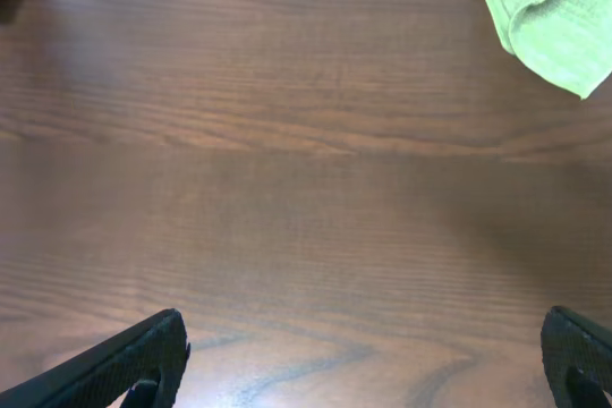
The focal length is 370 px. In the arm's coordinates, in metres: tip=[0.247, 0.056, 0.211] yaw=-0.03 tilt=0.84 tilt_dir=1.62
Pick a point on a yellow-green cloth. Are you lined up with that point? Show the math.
Yellow-green cloth: pixel (569, 35)
Spot straight below the gripper: (382, 352)
Error right in the picture ≈ 0.189 m
Error up in the picture ≈ 0.286 m
Picture right, in the arm's axes = (cos(yaw), sin(yaw)) = (cos(-0.03), sin(-0.03)) = (1.000, -0.030)
Picture up, in the arm's axes = (-sin(yaw), cos(yaw)) = (0.030, 1.000)
Move = error right × picture right + error up × picture up = 0.189 × (1.000, -0.030) + 0.286 × (0.030, 1.000) = (0.198, 0.280) m
Goal = tip + move = (0.247, 0.056) + (0.198, 0.280) = (0.445, 0.336) m
Length of the move = √(0.198² + 0.280²) = 0.343 m
Lined up (within 0.02 m)? 0.343 ≥ 0.02, so no
